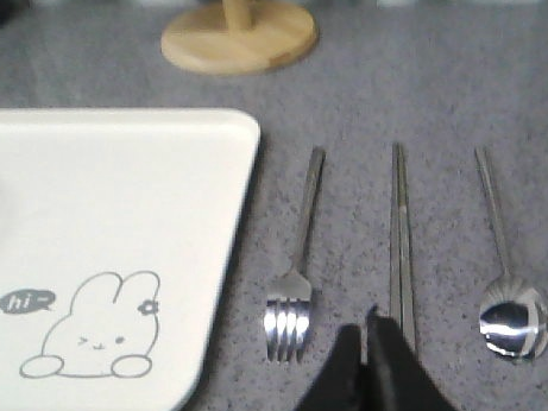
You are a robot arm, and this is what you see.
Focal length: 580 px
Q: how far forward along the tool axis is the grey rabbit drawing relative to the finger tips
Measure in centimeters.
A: 17.4 cm
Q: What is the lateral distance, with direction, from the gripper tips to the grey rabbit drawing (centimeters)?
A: left by 14.0 cm
